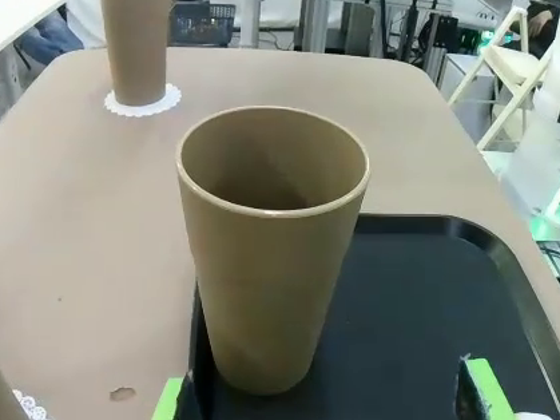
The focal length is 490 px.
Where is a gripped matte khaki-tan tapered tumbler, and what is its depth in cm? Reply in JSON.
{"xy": [273, 178], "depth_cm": 26.3}
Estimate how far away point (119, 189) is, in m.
0.423
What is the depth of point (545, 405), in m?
0.302
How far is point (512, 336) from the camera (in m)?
0.350
